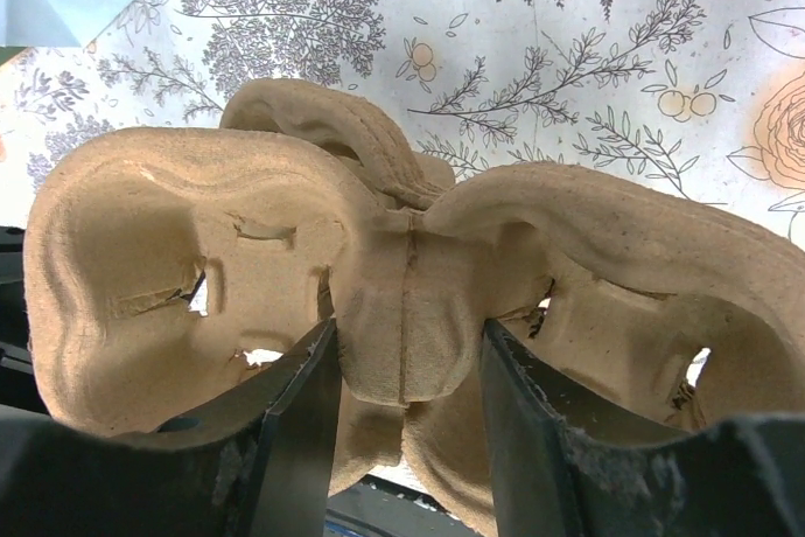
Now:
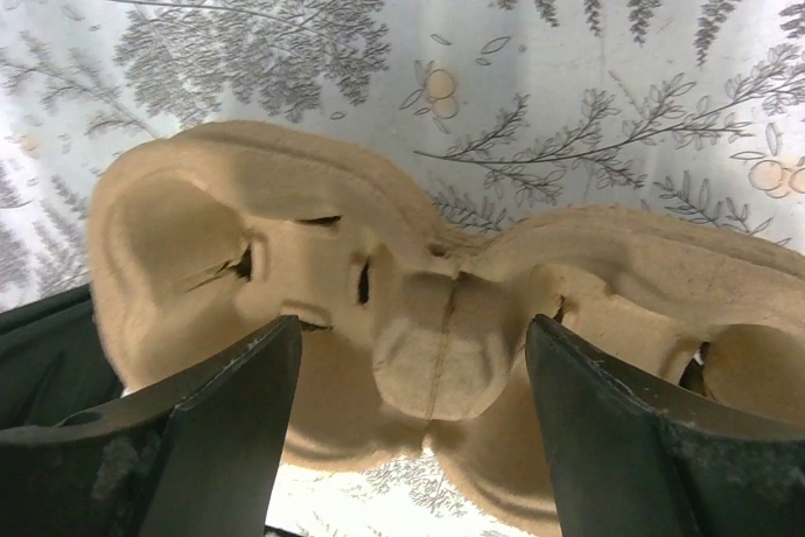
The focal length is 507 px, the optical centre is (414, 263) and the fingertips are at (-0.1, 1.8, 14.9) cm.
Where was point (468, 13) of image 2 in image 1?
out of view
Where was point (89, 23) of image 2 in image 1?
[187, 36]
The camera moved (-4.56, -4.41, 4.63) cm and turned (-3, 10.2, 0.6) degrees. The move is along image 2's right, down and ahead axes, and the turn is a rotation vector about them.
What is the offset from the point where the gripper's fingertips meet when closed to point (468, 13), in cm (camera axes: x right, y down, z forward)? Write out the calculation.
Same point in image 1: out of view, so can't triangulate
Estimated depth ≈ 15.9 cm
Right of the camera = (x − centre x) × depth ÷ focal length = (468 − 414) × 15.9 ÷ 507 = 1.7 cm
Down from the camera = (y − centre y) × depth ÷ focal length = (13 − 263) × 15.9 ÷ 507 = -7.8 cm
From the fingertips = (right, down, depth) − fingertips = (1.7, -7.8, 15.9) − (-0.1, 1.8, 14.9) = (1.8, -9.6, 1.0) cm
Between the fingers? no
